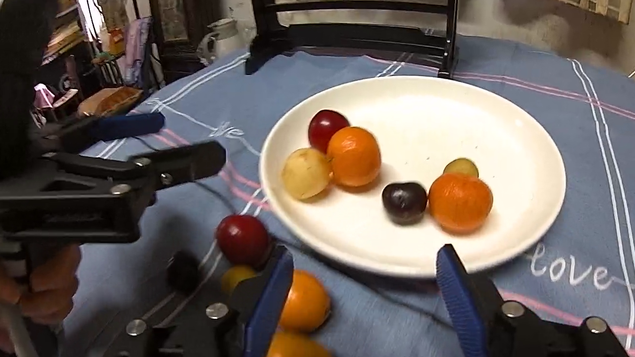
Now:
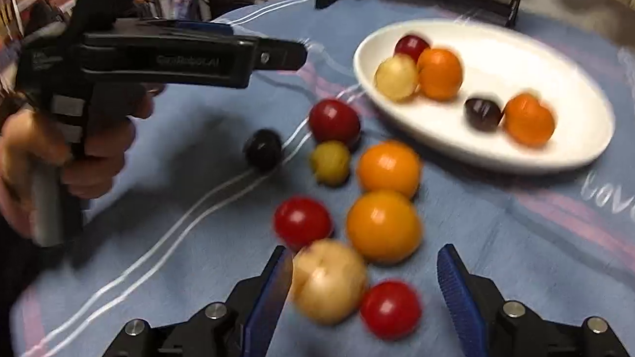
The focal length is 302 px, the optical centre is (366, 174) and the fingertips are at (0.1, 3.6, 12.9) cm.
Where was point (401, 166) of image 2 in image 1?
[303, 298]
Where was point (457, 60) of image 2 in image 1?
[373, 138]
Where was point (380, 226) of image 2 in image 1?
out of view
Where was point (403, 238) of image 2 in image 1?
out of view
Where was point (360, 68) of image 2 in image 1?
[265, 171]
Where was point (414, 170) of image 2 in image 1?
[318, 298]
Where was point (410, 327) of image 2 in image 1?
out of view
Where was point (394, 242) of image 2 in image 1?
out of view
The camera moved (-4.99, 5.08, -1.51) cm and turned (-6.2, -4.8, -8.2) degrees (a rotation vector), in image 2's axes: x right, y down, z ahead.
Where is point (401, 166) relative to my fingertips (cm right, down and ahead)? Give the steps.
In image 1: (303, 298)
Lens distortion: too large to triangulate
Depth by eye ≈ 17.1 cm
Right of the camera = (x − centre x) × depth / focal length = (401 − 366) × 17.1 / 302 = 2.0 cm
Down from the camera = (y − centre y) × depth / focal length = (166 − 174) × 17.1 / 302 = -0.5 cm
Offset = (right, down, depth) − fingertips = (2.0, -0.5, 17.1) − (0.1, 3.6, 12.9) = (1.9, -4.1, 4.2) cm
Is that point where the fingertips would close? no
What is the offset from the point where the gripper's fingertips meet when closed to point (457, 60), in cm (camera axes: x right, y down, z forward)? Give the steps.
In image 1: (373, 138)
Lens distortion: too large to triangulate
Depth by eye ≈ 23.0 cm
Right of the camera ≈ 7.6 cm
Down from the camera ≈ -9.5 cm
Offset = (right, down, depth) − fingertips = (7.6, -9.5, 23.0) − (0.1, 3.6, 12.9) = (7.5, -13.1, 10.1) cm
Is that point where the fingertips would close? no
